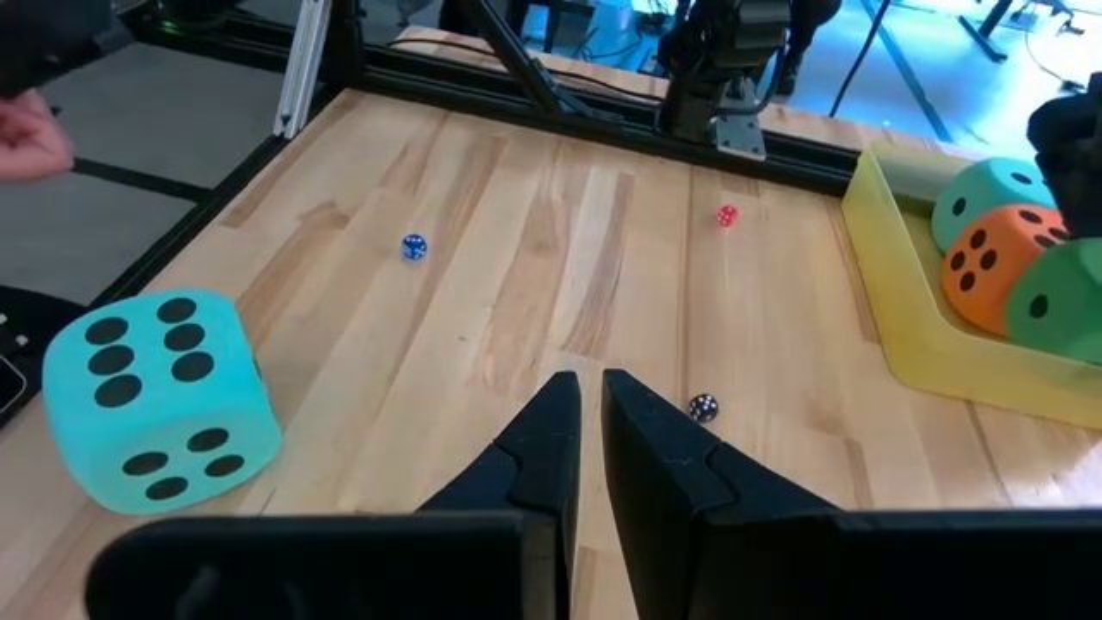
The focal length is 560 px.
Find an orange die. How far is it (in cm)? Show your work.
Position in the image: (1004, 240)
Edge pixels: (962, 315), (1033, 205)
Size in the image = √((1033 − 962)² + (315 − 205)²) = 131 px
Physical size ≈ 9.9 cm
Distance = focal length × physical size / size in the image = 560 × 9.9 / 131 = 42.3 cm
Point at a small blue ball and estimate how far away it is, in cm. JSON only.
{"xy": [415, 247], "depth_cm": 42.8}
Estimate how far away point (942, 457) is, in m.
0.37
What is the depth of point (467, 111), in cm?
58.2
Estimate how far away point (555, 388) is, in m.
0.10
